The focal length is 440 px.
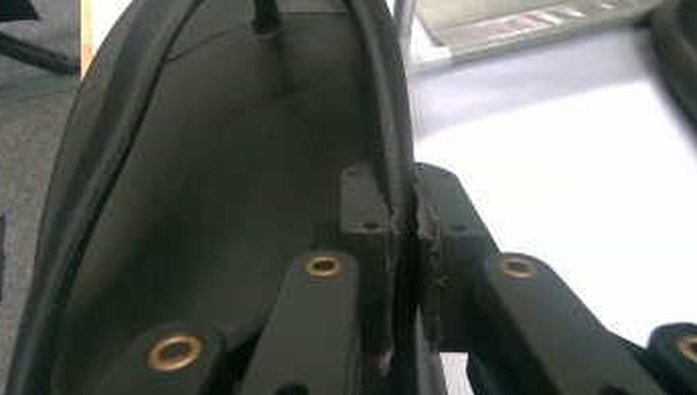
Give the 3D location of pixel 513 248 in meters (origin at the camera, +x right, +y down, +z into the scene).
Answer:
(0.069, 0.021, 0.181)

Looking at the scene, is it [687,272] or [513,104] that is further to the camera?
[513,104]

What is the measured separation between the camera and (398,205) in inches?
3.94

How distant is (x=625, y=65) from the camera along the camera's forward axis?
23.7 centimetres

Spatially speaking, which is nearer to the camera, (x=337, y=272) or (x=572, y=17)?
(x=337, y=272)

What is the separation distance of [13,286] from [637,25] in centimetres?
101.5

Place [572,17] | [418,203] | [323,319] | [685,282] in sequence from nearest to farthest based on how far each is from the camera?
[323,319] < [418,203] < [685,282] < [572,17]

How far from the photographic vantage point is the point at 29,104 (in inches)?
41.81

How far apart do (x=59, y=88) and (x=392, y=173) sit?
1235 millimetres

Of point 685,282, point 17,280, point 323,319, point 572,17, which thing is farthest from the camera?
point 17,280

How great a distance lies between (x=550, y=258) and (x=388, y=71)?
110 millimetres

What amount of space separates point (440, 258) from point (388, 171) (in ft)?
0.097

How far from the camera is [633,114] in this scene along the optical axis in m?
0.218

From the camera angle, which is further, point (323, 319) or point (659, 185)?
point (659, 185)

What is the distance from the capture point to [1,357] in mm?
766

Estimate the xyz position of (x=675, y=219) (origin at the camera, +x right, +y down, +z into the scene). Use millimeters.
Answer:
(145, 10, 187)

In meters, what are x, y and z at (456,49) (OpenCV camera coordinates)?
(0.058, -0.079, 0.234)

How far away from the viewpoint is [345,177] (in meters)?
0.112

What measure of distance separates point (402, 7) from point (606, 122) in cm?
11.8

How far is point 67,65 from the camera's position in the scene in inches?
42.08

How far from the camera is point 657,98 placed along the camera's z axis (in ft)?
0.735

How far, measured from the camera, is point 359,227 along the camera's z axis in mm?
89
